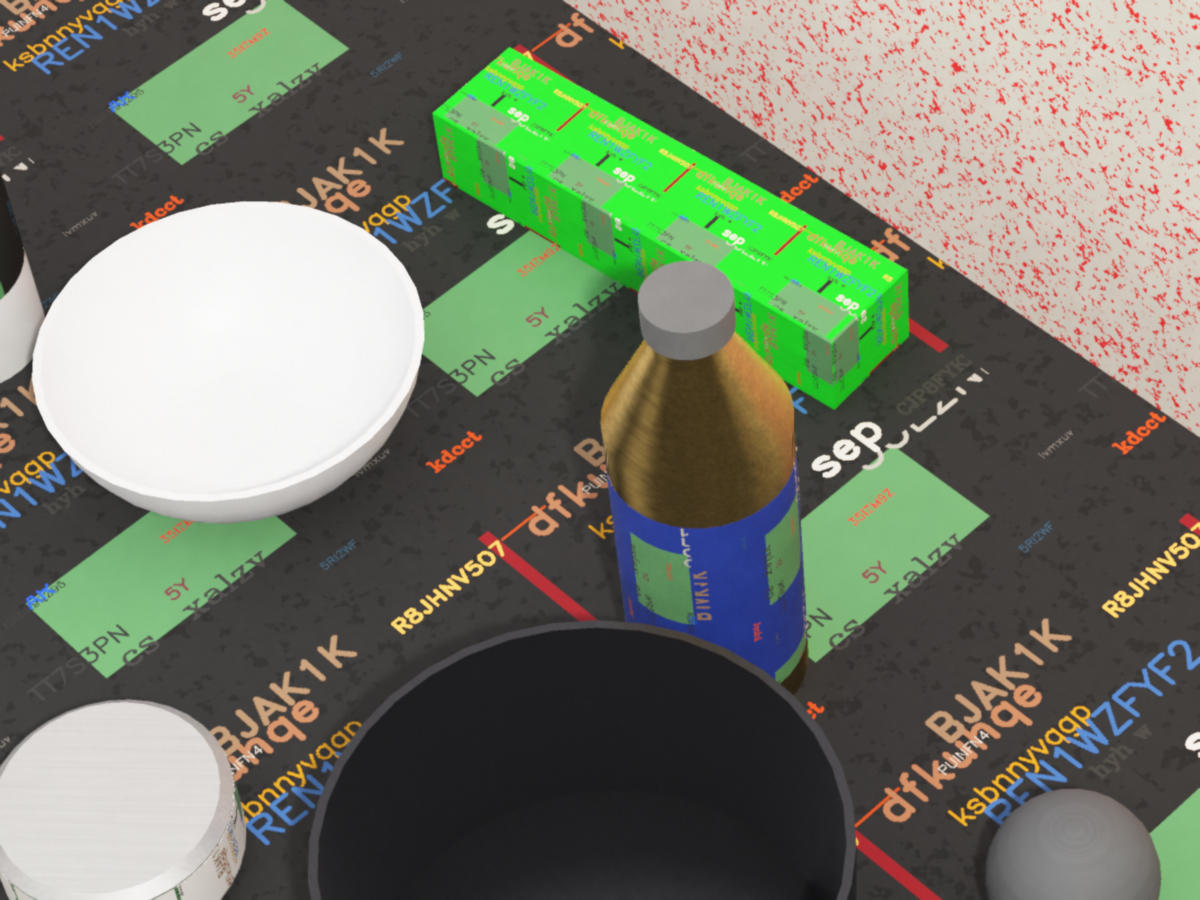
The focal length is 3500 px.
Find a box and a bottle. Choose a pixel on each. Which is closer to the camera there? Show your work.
Box: pixel (670, 214), depth ≈ 132.0 cm
Bottle: pixel (706, 478), depth ≈ 111.2 cm
Comparison: 111.2 < 132.0
Closer: bottle
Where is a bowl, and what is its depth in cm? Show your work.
Location: (230, 360)
Edge pixels: (41, 326), (411, 393)
Size in pixels = √((411 − 41)² + (393 − 326)²) = 376 px
Real size ≈ 14.5 cm
Distance from the camera = focal length × real size ÷ size in pixels = 3500 × 14.5 ÷ 376 = 135.0 cm
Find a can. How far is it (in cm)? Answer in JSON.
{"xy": [119, 808], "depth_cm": 117.5}
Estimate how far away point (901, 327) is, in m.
1.31
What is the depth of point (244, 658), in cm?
125.4
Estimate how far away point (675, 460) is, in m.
1.11
